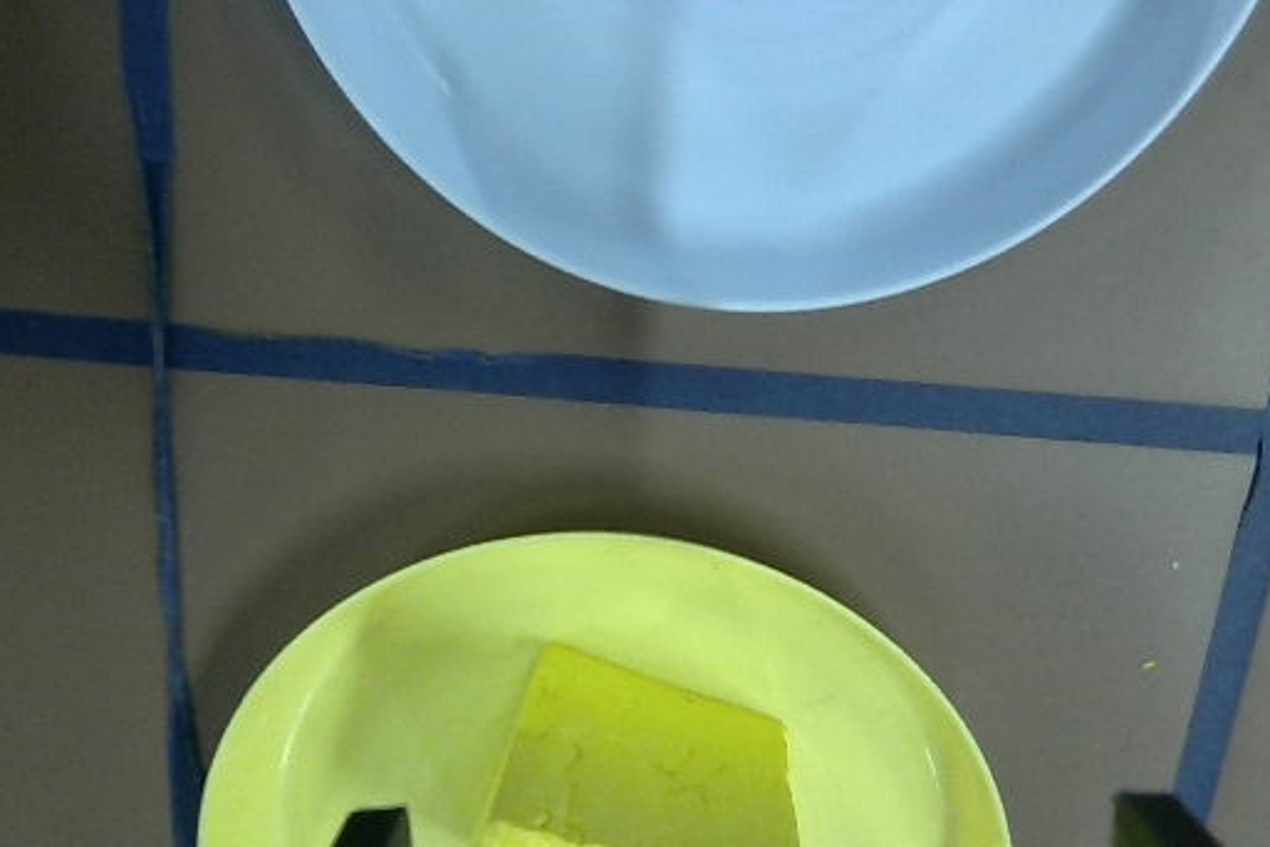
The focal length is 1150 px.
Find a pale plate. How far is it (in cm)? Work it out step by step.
Pixel: (766, 144)
Edges: (325, 63), (1214, 63)
Span in the image = 1214 - 325 = 889 px
True span ≈ 16.7 cm
Distance from the camera = focal length × true span / span in the image = 1150 × 16.7 / 889 = 21.6 cm
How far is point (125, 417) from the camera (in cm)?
26.0
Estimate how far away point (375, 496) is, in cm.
26.4
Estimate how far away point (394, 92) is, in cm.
22.4
